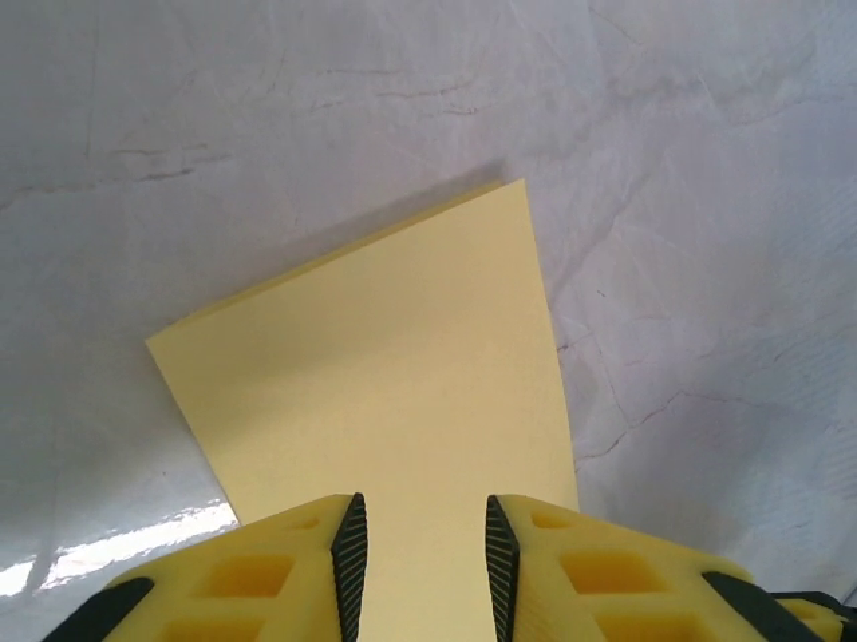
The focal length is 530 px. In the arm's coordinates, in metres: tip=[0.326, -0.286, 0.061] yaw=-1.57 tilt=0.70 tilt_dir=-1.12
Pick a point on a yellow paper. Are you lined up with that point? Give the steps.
Yellow paper: at (388, 373)
Where the gripper would land if it went straight down: (318, 446)
Error right in the picture: about 0.020 m
Error up in the picture: about 0.014 m
Picture right, in the arm's axes = (cos(yaw), sin(yaw)) = (cos(-1.57), sin(-1.57)) = (0.001, -1.000)
Picture up, in the arm's axes = (-sin(yaw), cos(yaw)) = (1.000, 0.001)
Move = error right * picture right + error up * picture up = 0.020 * (0.001, -1.000) + 0.014 * (1.000, 0.001) = (0.014, -0.020) m
Goal = tip + move = (0.326, -0.286) + (0.014, -0.020) = (0.340, -0.306) m
Distance to move = sqrt(0.014^2 + (-0.020)^2) = 0.024 m
Lined up (within 0.02 m)? 0.024 >= 0.02, so no
